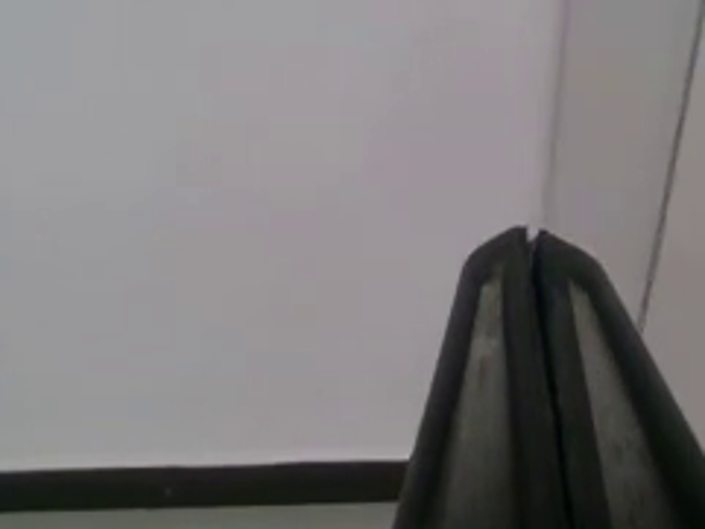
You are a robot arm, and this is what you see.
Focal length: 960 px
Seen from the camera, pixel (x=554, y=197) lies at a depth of 75 centimetres.
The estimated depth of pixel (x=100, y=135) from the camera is 77 centimetres.
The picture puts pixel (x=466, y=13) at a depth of 69 centimetres.
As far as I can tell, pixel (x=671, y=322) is 51 centimetres from the camera.
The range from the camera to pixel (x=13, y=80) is 74 centimetres.
